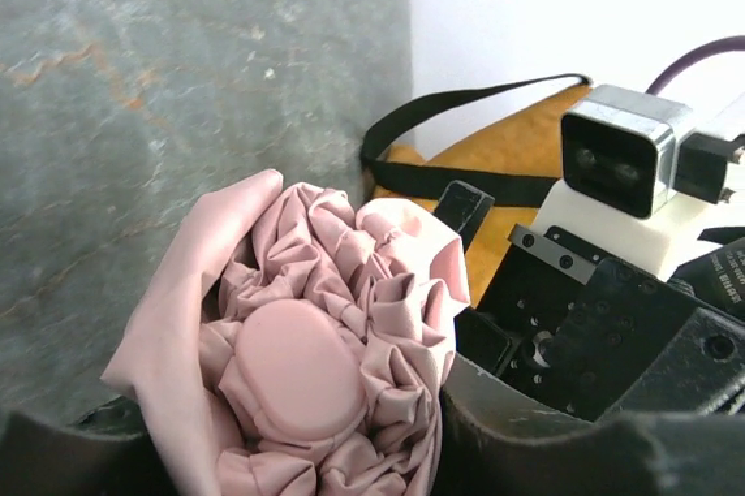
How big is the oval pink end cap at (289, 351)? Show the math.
True span ≈ 2.6 cm
Edges: (262, 306), (338, 431)
Span in pixels = √((338 − 262)² + (431 − 306)²) = 146 px
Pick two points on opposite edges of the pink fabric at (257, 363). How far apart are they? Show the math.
True span ≈ 5.3 cm
Edges: (126, 334), (437, 404)
Span in pixels = √((437 − 126)² + (404 − 334)²) = 319 px
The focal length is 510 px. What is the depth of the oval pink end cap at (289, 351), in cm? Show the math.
Distance = focal length × true span / span in pixels = 510 × 2.6 / 146 = 9.1 cm
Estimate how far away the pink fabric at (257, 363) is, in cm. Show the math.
Distance = focal length × true span / span in pixels = 510 × 5.3 / 319 = 8.5 cm
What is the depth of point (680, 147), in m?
0.17
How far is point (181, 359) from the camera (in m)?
0.08
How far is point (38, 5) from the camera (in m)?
0.16
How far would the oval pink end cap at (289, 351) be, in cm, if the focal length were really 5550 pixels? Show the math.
Distance = focal length × true span / span in pixels = 5550 × 2.6 / 146 = 98.8 cm
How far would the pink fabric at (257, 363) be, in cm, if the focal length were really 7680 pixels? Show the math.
Distance = focal length × true span / span in pixels = 7680 × 5.3 / 319 = 127.6 cm
